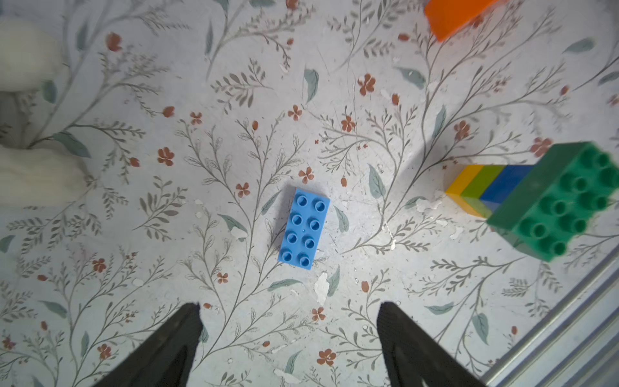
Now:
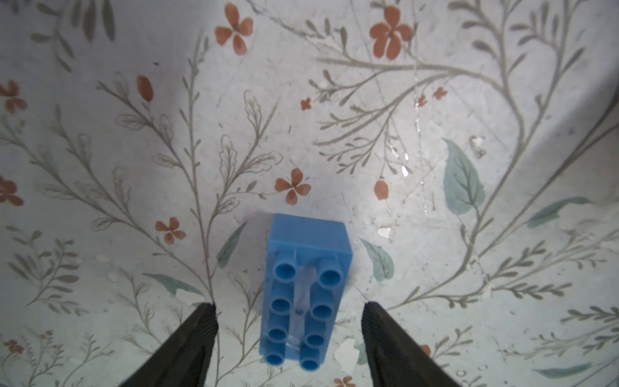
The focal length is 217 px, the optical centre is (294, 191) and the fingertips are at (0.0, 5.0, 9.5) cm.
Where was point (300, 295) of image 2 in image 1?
[303, 227]
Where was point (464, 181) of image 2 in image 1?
[377, 182]
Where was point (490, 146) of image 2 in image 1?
[385, 169]
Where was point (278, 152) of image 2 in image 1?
[302, 158]
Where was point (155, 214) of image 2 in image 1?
[238, 179]
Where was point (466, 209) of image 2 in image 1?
[379, 196]
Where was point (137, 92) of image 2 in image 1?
[251, 126]
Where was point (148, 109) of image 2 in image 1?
[253, 133]
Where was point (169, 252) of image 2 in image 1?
[237, 202]
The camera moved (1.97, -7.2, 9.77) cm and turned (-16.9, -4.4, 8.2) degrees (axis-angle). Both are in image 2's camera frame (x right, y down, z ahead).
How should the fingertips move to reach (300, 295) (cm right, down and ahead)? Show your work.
Match in image 1: (303, 227)
Lens distortion: small
With the camera's turn undone = (303, 227) rotated by (16.9, 4.4, -8.2) degrees = (320, 160)
Parallax in y = 160 − 295 = -135 px
Pixels from centre = 160 − 191 = -31 px
Depth = (focal length × move down − pixels from centre × move ahead) / parallax = (217 × (-7.2) − (-31) × 9.77) / (-135) = (-1562.4 − (-302.87)) / (-135) = -1259.53 / (-135) = 9.3 cm
Right of the camera ≈ 0.3 cm
Down from the camera ≈ 4.2 cm
From the fingertips = (right, down, depth) − fingertips = (0.3, 4.2, 9.3) − (0.0, 5.0, 9.5) = (0.3, -0.8, -0.2) cm
Is that point where the fingertips would close? yes
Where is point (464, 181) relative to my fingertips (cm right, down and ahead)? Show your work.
Match in image 1: (377, 182)
Lens distortion: small
With the camera's turn undone = (377, 182) rotated by (16.9, 4.4, -8.2) degrees = (396, 99)
Parallax in y = 99 − 181 = -82 px
Pixels from centre = 99 − 191 = -92 px
Depth = (focal length × move down − pixels from centre × move ahead) / parallax = (217 × (-7.2) − (-92) × 9.77) / (-82) = (-1562.4 − (-898.84)) / (-82) = -663.56 / (-82) = 8.1 cm
Right of the camera = (x − centre x) × depth / focal length = (464 − 294) × 8.1 / 217 = 6.3 cm
Down from the camera = (y − centre y) × depth / focal length = (181 − 191) × 8.1 / 217 = -0.4 cm
From the fingertips = (right, down, depth) − fingertips = (6.3, -0.4, 8.1) − (0.0, 5.0, 9.5) = (6.3, -5.4, -1.4) cm
Is that point where the fingertips would close? no
